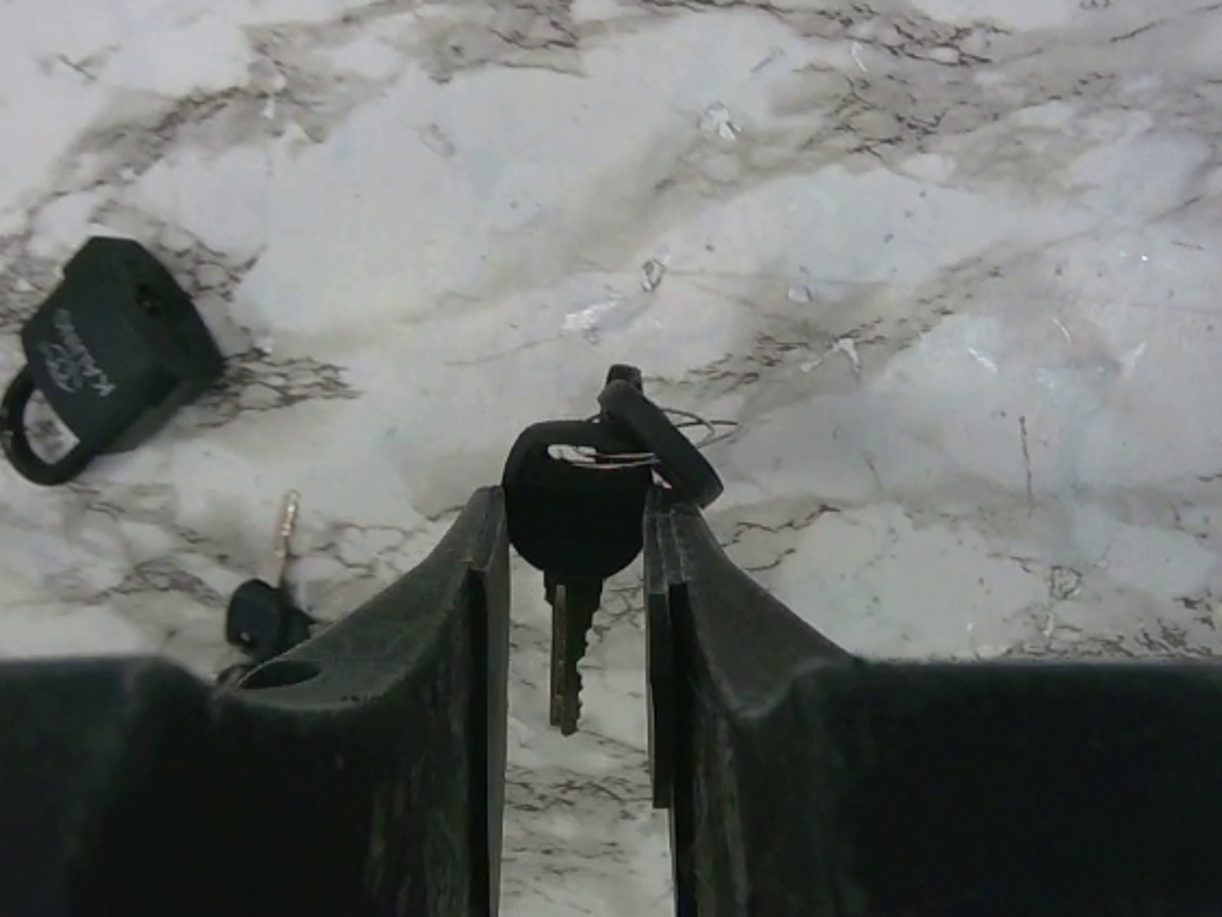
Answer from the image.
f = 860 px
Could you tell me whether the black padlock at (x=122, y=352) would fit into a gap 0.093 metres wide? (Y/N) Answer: Y
